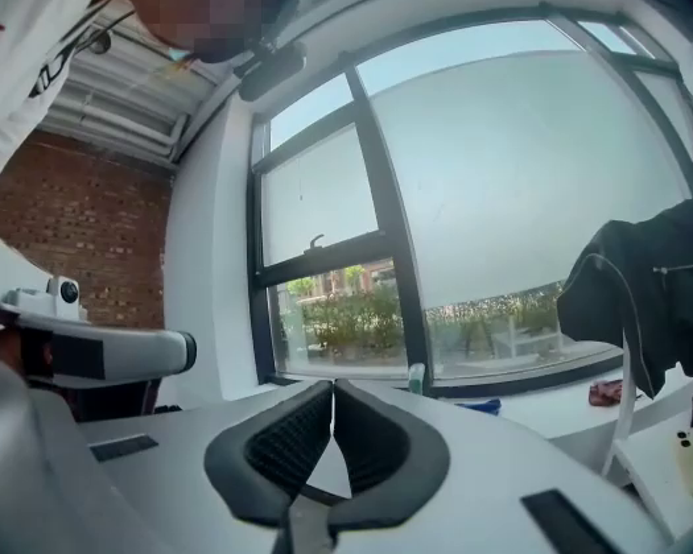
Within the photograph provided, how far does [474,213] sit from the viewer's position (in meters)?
0.744

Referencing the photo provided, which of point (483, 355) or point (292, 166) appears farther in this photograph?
point (292, 166)

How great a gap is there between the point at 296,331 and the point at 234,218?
34.02 inches

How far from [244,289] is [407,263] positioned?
99.2 cm

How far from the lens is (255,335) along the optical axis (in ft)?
3.754

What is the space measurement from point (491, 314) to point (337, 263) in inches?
28.07

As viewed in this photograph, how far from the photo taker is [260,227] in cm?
128.0

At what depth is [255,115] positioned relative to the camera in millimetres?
1480

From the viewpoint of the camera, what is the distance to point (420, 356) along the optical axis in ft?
2.353

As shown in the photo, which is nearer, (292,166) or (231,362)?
(231,362)

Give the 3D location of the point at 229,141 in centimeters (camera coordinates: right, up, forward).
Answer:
(-89.5, 105.6, 122.6)

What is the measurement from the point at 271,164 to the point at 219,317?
3.701 feet

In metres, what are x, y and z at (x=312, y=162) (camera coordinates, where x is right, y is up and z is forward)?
(-0.210, 0.722, 1.149)

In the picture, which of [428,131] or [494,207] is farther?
[428,131]

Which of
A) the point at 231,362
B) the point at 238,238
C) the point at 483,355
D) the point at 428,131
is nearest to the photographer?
the point at 483,355

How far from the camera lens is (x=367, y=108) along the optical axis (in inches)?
37.66

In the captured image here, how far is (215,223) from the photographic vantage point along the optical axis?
42.38 inches

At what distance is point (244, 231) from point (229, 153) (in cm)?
64.2

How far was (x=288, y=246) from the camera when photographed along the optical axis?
45.68 inches

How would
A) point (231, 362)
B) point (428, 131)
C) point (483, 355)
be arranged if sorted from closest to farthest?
point (483, 355), point (428, 131), point (231, 362)

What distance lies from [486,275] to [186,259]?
183.3cm

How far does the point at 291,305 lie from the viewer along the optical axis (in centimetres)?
115.9

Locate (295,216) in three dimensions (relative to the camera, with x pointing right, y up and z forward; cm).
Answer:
(-31.1, 36.7, 116.0)
